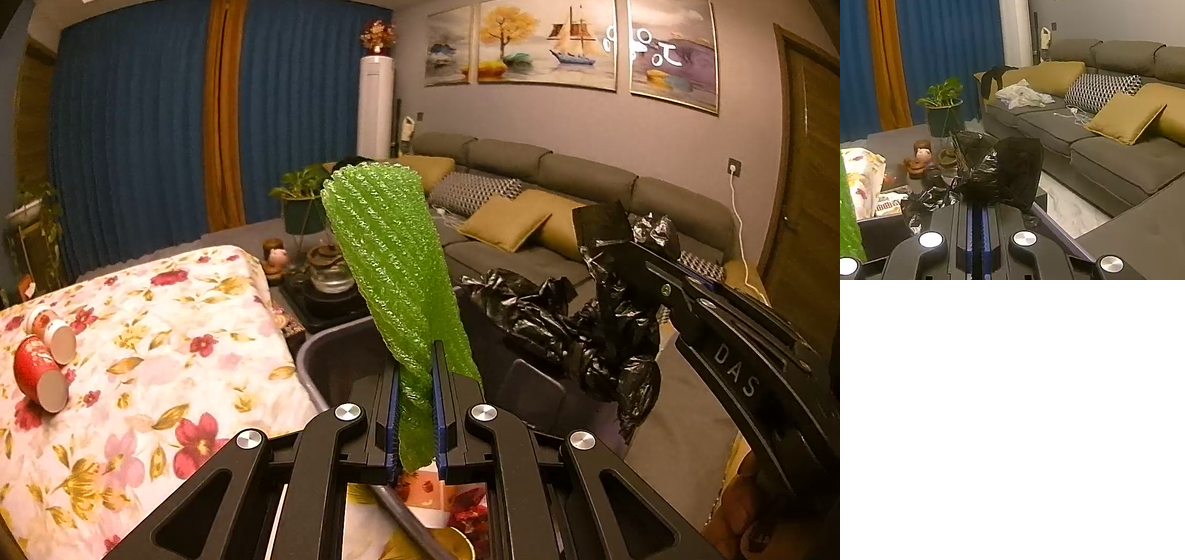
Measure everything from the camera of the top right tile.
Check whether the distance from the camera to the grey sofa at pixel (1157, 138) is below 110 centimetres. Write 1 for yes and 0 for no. 0
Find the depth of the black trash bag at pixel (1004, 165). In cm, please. ~11.8 centimetres
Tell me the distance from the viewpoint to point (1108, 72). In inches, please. ~89.2 inches
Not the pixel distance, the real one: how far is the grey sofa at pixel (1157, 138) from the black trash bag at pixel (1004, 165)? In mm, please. ~1552 millimetres
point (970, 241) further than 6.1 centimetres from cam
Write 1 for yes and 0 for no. 1
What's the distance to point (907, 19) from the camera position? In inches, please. ~107.1 inches
